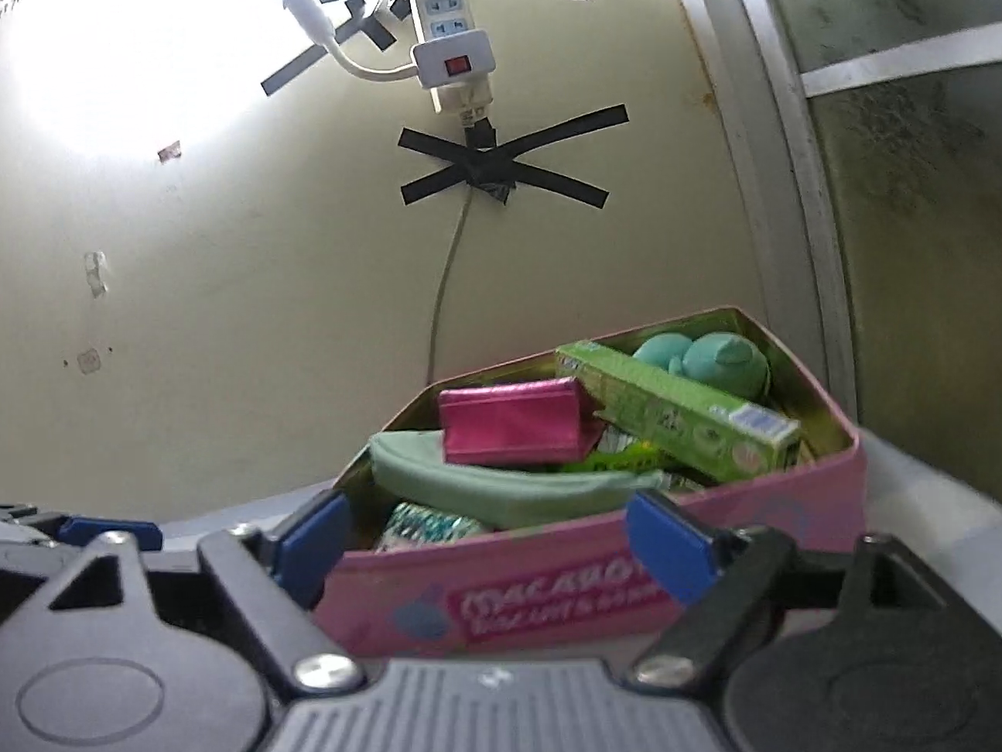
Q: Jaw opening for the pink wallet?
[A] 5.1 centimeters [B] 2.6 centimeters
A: A
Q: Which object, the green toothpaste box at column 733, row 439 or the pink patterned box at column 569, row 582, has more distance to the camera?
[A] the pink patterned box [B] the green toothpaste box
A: B
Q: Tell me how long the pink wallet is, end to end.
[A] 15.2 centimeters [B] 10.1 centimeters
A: B
